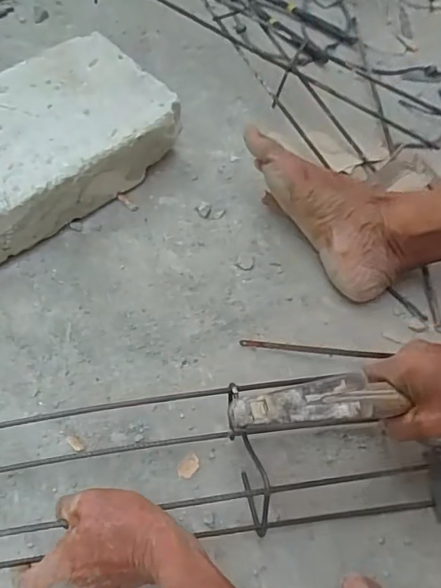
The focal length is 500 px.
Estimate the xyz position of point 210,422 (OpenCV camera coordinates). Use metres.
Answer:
(-0.012, 0.131, 0.499)

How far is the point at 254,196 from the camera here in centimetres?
68.5

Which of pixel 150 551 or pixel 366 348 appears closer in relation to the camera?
pixel 150 551

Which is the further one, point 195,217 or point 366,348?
point 195,217

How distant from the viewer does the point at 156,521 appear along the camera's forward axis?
13.39 inches

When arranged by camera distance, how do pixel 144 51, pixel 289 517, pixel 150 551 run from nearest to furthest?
pixel 150 551
pixel 289 517
pixel 144 51

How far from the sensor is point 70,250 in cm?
59.2

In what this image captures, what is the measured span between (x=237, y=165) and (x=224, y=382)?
0.317 m

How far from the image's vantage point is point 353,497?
1.544ft

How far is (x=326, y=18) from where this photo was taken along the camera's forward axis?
0.910m

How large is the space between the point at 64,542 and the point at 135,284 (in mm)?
314

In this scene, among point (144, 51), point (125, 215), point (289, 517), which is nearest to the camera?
point (289, 517)

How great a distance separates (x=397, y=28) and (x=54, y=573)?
93.7cm

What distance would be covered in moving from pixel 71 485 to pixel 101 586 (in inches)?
4.95

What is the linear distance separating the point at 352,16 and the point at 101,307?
2.199ft

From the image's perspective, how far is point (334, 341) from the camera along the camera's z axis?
576 mm

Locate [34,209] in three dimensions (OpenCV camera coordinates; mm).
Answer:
(-207, -91, 551)

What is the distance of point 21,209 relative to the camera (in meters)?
0.538

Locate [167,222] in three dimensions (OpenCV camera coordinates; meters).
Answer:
(-0.071, -0.085, 0.643)

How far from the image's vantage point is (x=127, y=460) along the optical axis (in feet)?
1.537

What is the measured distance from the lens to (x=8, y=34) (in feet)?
2.676

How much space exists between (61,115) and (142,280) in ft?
0.719

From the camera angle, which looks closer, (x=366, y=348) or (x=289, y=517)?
(x=289, y=517)
